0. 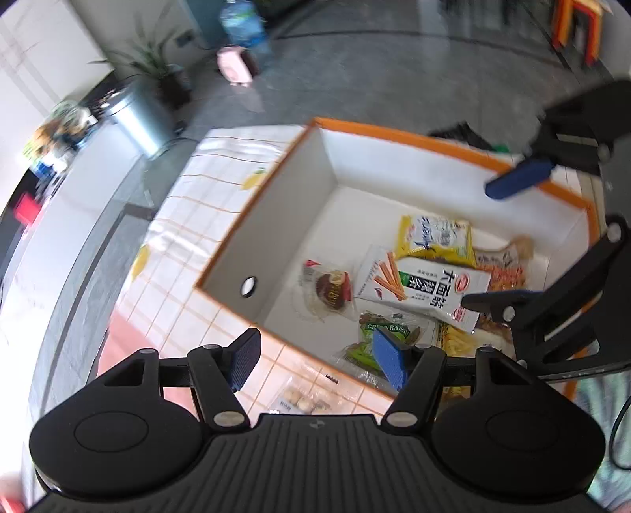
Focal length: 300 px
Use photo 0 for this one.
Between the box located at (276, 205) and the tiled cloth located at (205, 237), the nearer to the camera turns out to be the box.
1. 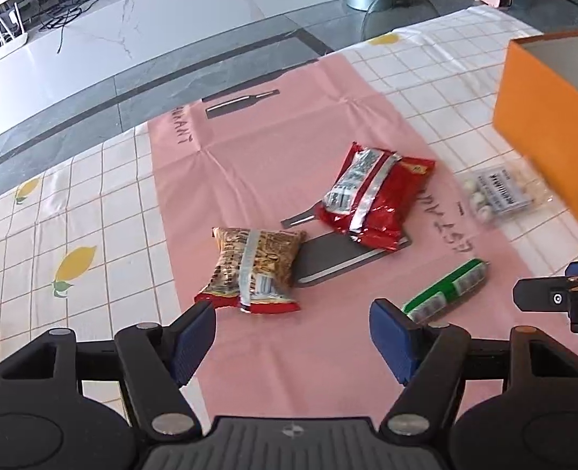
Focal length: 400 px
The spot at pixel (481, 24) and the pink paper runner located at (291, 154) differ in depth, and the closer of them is the pink paper runner located at (291, 154).
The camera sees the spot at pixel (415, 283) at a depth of 0.319 m.
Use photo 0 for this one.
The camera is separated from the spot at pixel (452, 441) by 0.049 m.
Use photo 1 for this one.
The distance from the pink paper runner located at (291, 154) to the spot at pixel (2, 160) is 1.440 m.
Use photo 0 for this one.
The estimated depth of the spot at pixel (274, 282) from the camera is 0.317 m.
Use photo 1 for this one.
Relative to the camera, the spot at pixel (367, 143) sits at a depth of 0.424 m.
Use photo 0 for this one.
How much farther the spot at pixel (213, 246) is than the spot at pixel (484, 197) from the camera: 0.115 m.
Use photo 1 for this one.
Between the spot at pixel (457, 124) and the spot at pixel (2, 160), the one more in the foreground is the spot at pixel (457, 124).
